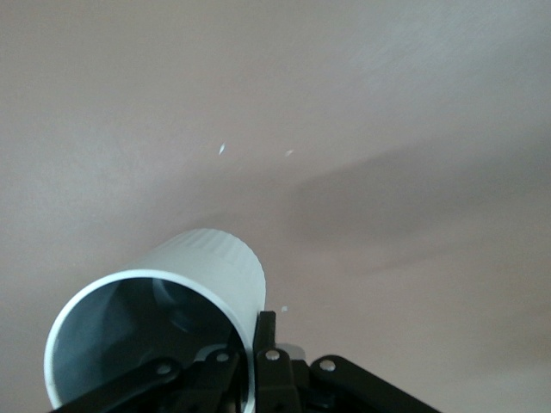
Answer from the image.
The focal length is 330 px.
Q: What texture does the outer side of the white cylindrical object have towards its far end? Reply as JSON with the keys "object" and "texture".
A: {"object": "white cylindrical object", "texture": "ridged"}
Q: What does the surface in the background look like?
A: It is a plain, smooth, pale pinkish-beige surface with a few small white specks and soft shadows.
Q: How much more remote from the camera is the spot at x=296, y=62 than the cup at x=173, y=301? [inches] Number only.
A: 3.5
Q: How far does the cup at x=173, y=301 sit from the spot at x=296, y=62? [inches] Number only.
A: 8.8
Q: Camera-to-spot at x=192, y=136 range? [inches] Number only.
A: 12.7
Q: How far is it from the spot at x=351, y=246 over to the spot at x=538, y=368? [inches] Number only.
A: 9.5
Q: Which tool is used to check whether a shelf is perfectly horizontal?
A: A spirit level
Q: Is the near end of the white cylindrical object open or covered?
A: The near end is open, so you can see into its hollow inside.
